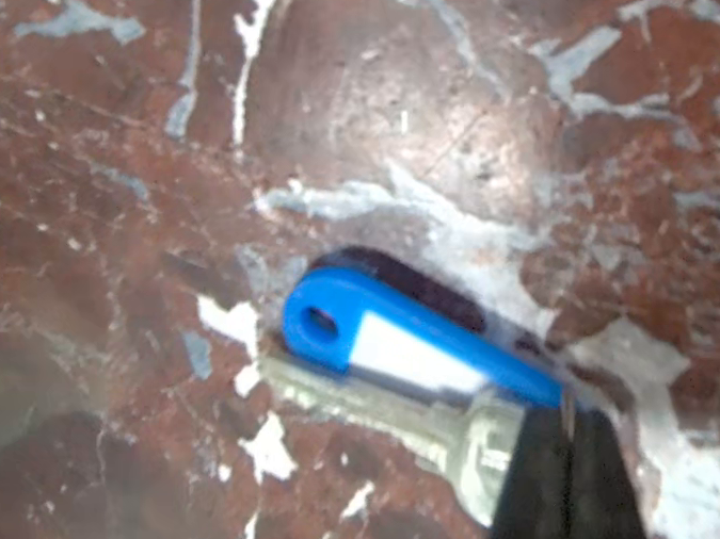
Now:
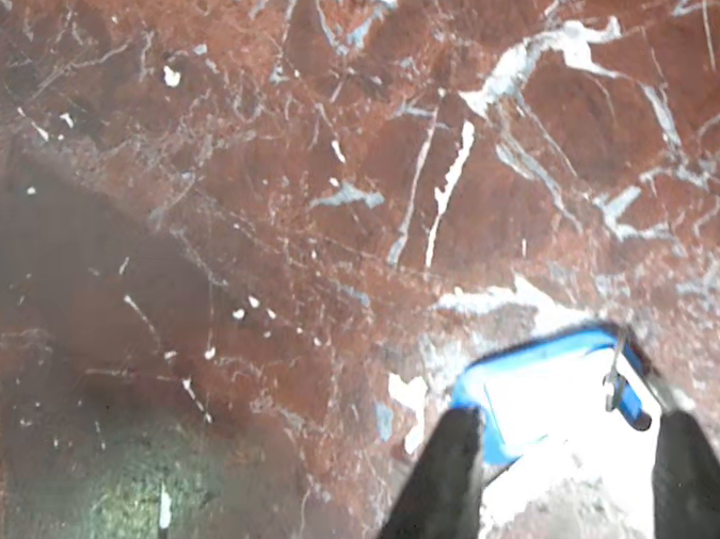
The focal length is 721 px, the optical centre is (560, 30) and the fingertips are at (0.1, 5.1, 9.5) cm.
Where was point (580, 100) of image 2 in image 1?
out of view
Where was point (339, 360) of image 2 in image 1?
[115, 272]
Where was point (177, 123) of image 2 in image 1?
out of view
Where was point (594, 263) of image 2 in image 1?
[531, 153]
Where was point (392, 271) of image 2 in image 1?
[177, 147]
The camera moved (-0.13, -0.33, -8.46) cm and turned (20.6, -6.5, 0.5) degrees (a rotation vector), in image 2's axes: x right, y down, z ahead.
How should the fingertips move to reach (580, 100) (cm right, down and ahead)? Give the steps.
Same point in image 1: out of view, so can't triangulate
Estimated depth ≈ 16.9 cm
Right of the camera = (x - centre x) × depth / focal length = (580 - 560) × 16.9 / 721 = 0.5 cm
Down from the camera = (y - centre y) × depth / focal length = (100 - 30) × 16.9 / 721 = 1.6 cm
From the fingertips = (right, down, depth) - fingertips = (0.5, 1.6, 16.9) - (0.1, 5.1, 9.5) = (0.4, -3.5, 7.4) cm
Between the fingers? no
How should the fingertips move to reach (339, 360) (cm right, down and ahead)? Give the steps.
Same point in image 1: (115, 272)
Lens distortion: small
Corrected for the turn = (115, 272) rotated by (-20.6, 6.5, -0.5) degrees = (146, 590)
Parallax in y = 590 - 360 = 230 px
Pixels from centre = 590 - 30 = 560 px
Depth = (focal length × move down - pixels from centre × move ahead) / parallax = (721 × (-0.33) - 560 × (-8.46)) / 230 = (-237.93 - (-4737.6)) / 230 = 4499.67 / 230 = 19.6 cm
Right of the camera ≈ -6.0 cm
Down from the camera ≈ 8.4 cm
From the fingertips = (right, down, depth) - fingertips = (-6.0, 8.4, 19.6) - (0.1, 5.1, 9.5) = (-6.1, 3.3, 10.1) cm
Between the fingers? no
